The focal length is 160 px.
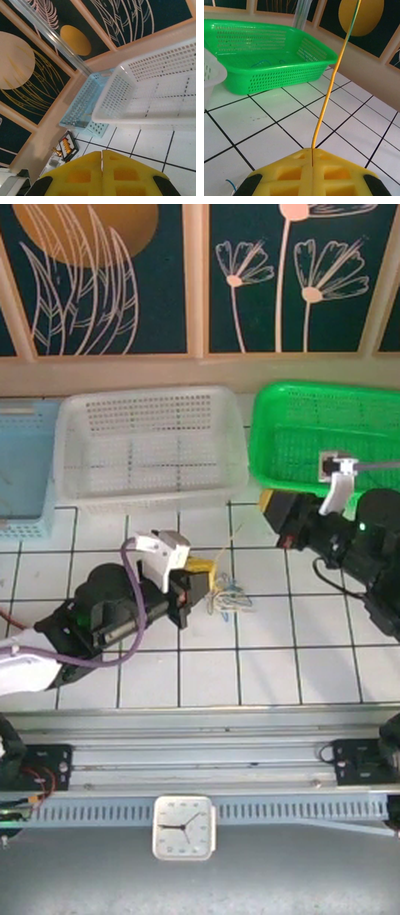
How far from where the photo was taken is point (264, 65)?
521 mm

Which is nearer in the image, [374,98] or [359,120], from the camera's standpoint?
[359,120]

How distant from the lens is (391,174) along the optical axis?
334mm

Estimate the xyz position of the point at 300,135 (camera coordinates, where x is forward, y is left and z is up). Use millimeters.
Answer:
(351, 4, -82)

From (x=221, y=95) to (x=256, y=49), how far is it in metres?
0.252

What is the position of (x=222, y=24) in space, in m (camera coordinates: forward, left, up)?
(0.465, 0.226, 0.208)

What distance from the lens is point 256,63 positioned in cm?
52.0

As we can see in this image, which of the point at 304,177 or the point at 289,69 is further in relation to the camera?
the point at 289,69

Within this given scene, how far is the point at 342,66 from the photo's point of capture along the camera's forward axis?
716 millimetres

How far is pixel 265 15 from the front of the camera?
2.125 ft

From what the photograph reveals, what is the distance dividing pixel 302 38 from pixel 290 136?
1.360 feet

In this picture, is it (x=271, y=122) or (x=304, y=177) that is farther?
(x=271, y=122)

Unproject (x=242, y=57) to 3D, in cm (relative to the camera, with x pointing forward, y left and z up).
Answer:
(52.2, 19.1, 13.0)

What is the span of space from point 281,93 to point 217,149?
0.707 feet

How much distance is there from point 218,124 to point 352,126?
1.025ft

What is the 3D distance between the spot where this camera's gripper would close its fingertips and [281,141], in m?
0.243

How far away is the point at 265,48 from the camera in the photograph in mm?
589

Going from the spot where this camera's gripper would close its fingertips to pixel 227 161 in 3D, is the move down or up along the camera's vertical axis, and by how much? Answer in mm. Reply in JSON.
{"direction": "down", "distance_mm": 69}

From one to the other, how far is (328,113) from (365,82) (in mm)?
321

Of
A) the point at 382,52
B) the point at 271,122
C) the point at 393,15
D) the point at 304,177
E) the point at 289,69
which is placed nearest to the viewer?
the point at 304,177

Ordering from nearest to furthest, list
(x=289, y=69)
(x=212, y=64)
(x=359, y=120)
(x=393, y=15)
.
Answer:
(x=212, y=64)
(x=289, y=69)
(x=359, y=120)
(x=393, y=15)

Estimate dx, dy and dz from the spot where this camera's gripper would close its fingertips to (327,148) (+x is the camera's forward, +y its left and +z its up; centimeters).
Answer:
(25.1, -4.9, -7.4)

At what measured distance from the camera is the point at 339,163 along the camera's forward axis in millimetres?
73

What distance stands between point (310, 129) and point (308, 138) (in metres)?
0.028

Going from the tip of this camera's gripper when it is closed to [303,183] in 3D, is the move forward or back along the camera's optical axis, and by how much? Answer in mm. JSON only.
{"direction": "back", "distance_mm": 34}

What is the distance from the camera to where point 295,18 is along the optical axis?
76.4cm

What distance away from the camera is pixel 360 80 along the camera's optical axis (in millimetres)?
679
